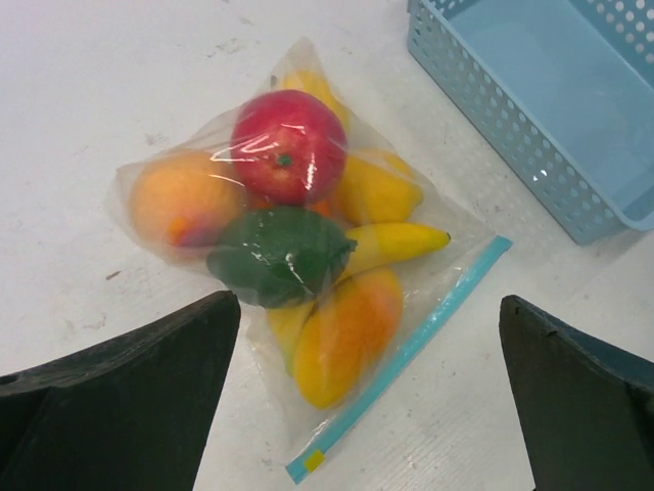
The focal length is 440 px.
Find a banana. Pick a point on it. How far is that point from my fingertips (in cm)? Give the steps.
Where the fingertips would meet: at (367, 301), depth ~ 14.9 cm
Banana: at (396, 243), depth ~ 34.3 cm
Forward = object depth - fingertip depth = 34.3 - 14.9 = 19.4 cm
Right of the fingertips ~ 1.6 cm
Down from the fingertips ~ -2.2 cm
Total distance = sqrt(forward**2 + right**2 + down**2) = sqrt(19.4**2 + 1.6**2 + (-2.2)**2) = 19.6 cm
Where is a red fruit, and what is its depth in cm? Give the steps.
Location: (287, 143)
Edge pixels: (237, 121), (340, 173)
Apparent span = sqrt((340 - 237)**2 + (173 - 121)**2) = 115 px
True span ~ 7.1 cm
Depth = focal length * true span / apparent span = 440 * 7.1 / 115 = 27.2 cm
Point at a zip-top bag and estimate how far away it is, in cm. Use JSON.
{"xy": [432, 276], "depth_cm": 39.8}
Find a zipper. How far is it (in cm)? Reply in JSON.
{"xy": [412, 338], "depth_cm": 35.8}
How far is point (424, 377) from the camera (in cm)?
37.5
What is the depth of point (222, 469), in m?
0.344
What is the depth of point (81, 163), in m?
0.397
